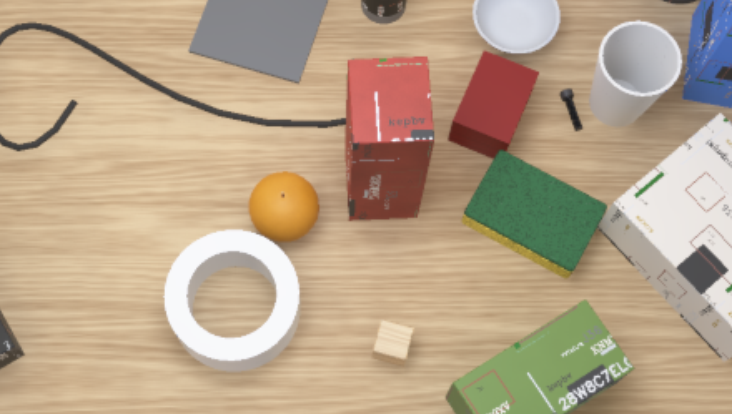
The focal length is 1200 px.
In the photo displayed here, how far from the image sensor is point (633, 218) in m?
1.021

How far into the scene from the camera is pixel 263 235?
1052mm

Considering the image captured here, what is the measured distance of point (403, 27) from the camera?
1.150 meters

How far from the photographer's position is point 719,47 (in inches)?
40.56

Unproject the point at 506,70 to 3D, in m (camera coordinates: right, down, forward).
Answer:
(0.127, -0.123, 1.088)

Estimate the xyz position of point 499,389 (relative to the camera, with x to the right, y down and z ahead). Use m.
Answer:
(0.108, 0.147, 0.969)

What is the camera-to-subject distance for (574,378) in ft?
3.196

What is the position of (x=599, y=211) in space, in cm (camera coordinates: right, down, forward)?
(20.6, 0.4, 106.4)

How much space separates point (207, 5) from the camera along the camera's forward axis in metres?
1.147

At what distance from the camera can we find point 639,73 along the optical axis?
111.3 centimetres

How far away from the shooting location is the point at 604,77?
1.040 meters

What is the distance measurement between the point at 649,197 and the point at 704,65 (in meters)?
0.135

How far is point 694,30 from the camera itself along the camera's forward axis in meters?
1.138
